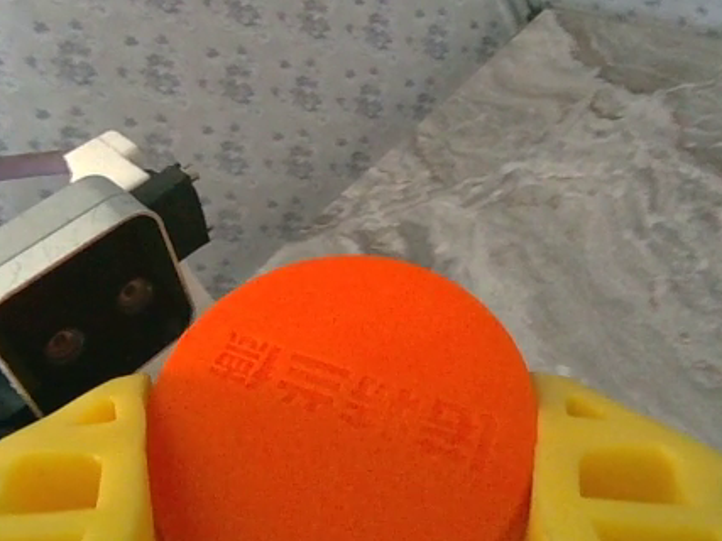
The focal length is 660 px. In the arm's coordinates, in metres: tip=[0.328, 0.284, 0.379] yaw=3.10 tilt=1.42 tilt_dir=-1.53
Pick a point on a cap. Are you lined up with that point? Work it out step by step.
Cap: pixel (344, 418)
Where the gripper would land if lowered vertically: (336, 423)
Error right in the image ≈ 0.006 m
Error up in the image ≈ -0.008 m
Image right, in the arm's axes = (cos(yaw), sin(yaw)) = (cos(3.10), sin(3.10)) = (-0.999, 0.042)
Image up, in the arm's axes = (-sin(yaw), cos(yaw)) = (-0.042, -0.999)
Move = error right · image right + error up · image up = 0.006 · (-0.999, 0.042) + (-0.008) · (-0.042, -0.999) = (-0.006, 0.008) m
Target = tip + move = (0.328, 0.284) + (-0.006, 0.008) = (0.322, 0.292) m
Distance to move = √((-0.006)² + 0.008²) = 0.010 m
Lined up (within 0.02 m)? 0.010 < 0.02, so yes
